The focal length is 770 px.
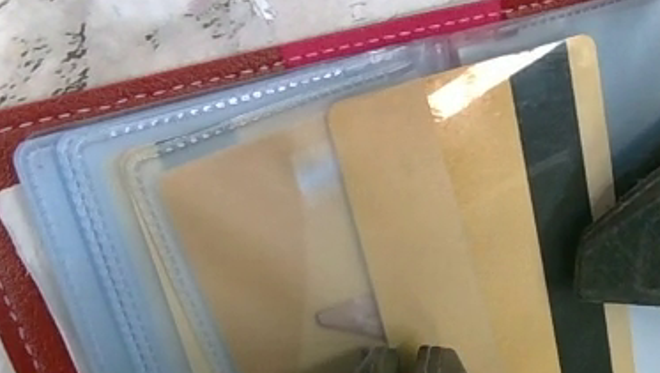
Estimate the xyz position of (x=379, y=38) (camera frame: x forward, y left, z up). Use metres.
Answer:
(0.144, -0.010, 0.027)

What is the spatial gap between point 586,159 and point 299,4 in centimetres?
6.4

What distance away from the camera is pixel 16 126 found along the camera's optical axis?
13.1cm

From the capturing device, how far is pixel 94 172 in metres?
0.13

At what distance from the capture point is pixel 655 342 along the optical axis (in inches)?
6.65

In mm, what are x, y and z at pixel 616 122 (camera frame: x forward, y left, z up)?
(157, -61, 14)

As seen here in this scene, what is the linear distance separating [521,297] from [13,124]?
0.318ft

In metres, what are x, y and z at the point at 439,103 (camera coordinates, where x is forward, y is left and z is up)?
(0.145, -0.021, 0.015)

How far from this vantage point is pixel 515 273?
15.2 cm

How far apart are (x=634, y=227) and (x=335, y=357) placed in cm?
6.2

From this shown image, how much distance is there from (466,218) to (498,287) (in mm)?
17

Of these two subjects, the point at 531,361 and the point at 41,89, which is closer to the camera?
the point at 41,89

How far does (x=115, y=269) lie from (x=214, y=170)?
2.4 centimetres

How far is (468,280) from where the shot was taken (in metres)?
0.15

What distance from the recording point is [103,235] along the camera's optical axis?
13.5 cm

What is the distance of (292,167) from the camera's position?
140 millimetres

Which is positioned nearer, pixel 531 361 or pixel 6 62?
pixel 6 62

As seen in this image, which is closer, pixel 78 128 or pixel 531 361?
pixel 78 128

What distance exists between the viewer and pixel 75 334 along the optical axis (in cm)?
13.7

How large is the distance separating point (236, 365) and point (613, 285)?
0.243ft

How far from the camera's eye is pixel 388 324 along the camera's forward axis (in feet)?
0.48
